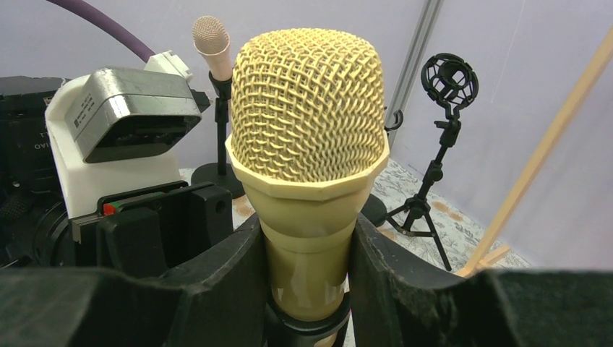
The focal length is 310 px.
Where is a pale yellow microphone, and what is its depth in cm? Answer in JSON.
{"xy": [307, 146], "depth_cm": 7.7}
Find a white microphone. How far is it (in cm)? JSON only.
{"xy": [211, 37], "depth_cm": 41.0}
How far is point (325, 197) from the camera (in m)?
0.08
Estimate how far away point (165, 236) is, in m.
0.16
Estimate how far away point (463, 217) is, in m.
0.68
